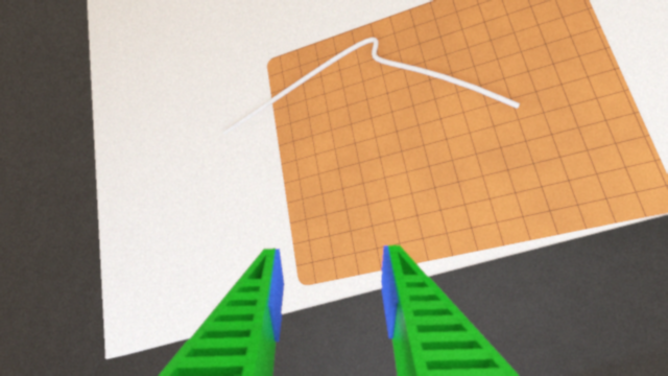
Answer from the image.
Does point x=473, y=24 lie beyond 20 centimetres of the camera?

yes

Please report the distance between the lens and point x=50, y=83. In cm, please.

199.7 centimetres

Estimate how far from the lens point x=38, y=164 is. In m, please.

1.886 metres

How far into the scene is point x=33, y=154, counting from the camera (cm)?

191.1 centimetres

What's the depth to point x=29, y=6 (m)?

2.198 metres

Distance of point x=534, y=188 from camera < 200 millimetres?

no

